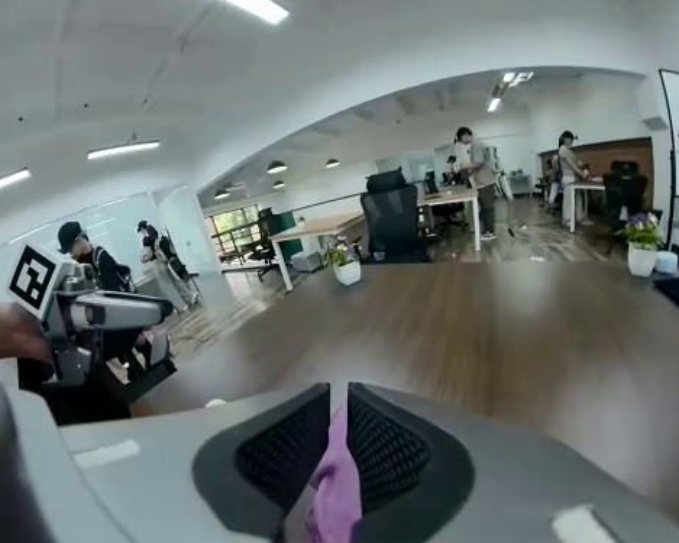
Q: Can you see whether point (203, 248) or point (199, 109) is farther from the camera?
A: Point (203, 248).
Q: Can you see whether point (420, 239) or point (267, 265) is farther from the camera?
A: Point (267, 265).
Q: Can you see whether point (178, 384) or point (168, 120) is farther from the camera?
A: Point (168, 120).
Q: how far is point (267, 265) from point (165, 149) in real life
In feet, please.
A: About 11.9 feet.
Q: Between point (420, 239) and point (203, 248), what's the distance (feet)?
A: About 17.0 feet.
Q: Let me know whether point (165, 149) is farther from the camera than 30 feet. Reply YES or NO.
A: NO.
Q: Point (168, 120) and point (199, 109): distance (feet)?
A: About 2.2 feet.
